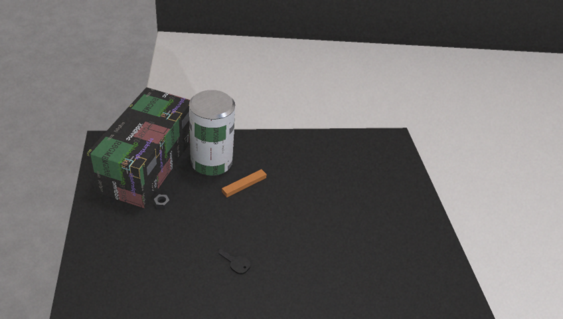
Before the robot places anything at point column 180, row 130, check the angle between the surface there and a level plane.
90 degrees
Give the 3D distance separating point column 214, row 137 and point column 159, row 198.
12 centimeters
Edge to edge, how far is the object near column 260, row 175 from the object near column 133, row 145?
9 centimeters
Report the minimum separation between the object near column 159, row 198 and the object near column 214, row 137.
7 centimeters
